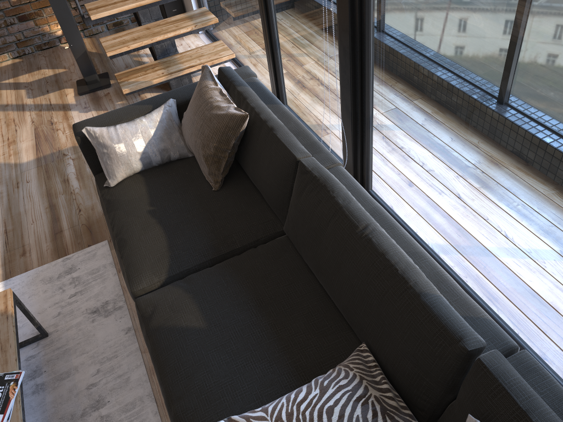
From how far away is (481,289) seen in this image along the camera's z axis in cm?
203

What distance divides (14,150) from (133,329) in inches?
78.3

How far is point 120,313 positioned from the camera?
231 cm

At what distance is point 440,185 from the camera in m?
2.01

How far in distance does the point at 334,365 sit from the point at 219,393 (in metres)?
0.38

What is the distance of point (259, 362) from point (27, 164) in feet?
8.27

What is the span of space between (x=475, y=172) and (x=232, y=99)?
116cm

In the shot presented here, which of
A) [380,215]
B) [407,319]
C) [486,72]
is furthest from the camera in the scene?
[380,215]

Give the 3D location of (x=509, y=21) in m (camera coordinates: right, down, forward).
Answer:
(0.64, -0.55, 1.37)

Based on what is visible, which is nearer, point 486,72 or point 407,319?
point 407,319

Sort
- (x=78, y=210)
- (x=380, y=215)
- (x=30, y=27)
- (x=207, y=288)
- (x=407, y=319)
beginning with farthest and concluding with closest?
(x=30, y=27)
(x=78, y=210)
(x=207, y=288)
(x=380, y=215)
(x=407, y=319)

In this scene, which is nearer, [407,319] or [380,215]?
[407,319]

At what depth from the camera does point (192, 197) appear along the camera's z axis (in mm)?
2274

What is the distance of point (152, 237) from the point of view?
83.4 inches

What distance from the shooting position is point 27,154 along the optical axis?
340 cm

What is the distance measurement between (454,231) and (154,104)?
1.59 meters

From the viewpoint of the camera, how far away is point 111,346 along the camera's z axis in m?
2.18

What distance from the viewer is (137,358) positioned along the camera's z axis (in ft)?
6.96

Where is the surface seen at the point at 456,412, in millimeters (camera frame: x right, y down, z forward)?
(461, 512, 1287)

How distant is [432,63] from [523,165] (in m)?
0.50

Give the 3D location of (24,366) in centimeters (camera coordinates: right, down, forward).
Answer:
(-114, 66, 216)

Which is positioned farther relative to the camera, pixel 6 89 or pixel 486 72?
pixel 6 89

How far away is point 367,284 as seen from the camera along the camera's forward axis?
60.1 inches
